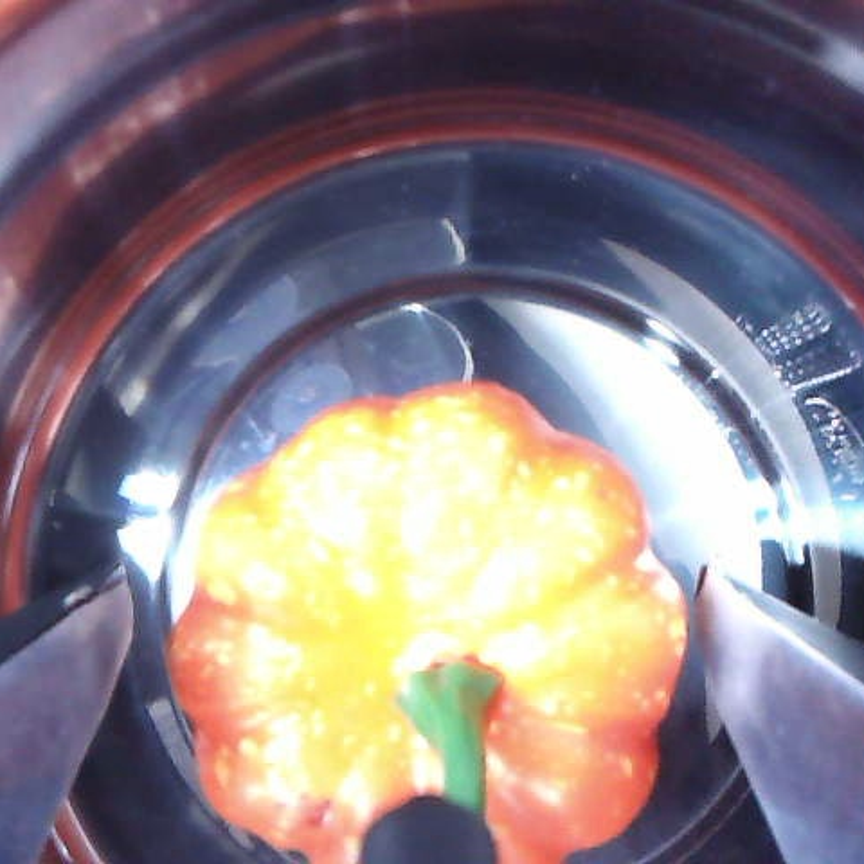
how far r the fingers from the orange pumpkin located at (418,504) Answer: That's about 1.2 inches.
